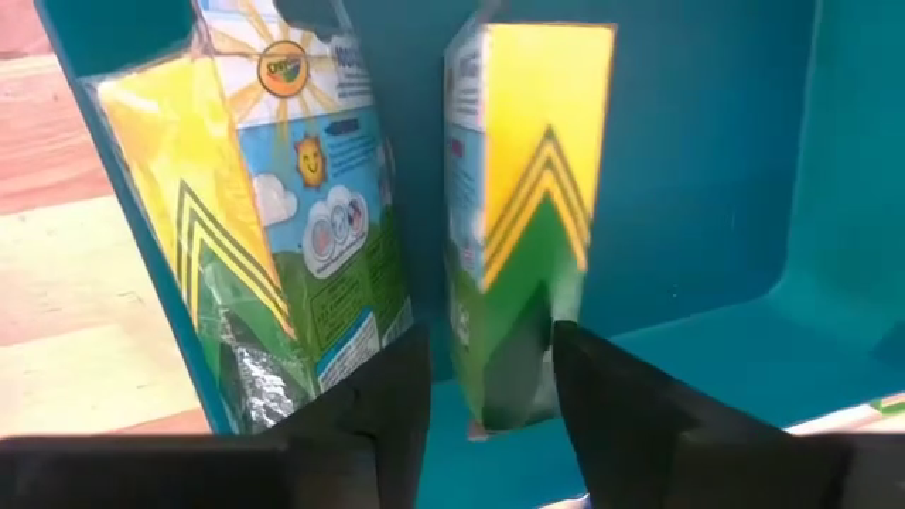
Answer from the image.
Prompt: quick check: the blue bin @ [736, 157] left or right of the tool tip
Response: Right.

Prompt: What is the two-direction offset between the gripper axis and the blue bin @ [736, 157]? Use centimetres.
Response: Right 11.3 centimetres, up 2.9 centimetres.

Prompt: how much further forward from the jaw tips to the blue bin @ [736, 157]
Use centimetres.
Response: 10.8 centimetres.

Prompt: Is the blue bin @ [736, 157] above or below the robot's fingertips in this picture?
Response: Above.

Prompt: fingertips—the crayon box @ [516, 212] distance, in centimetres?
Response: 3.2 centimetres.

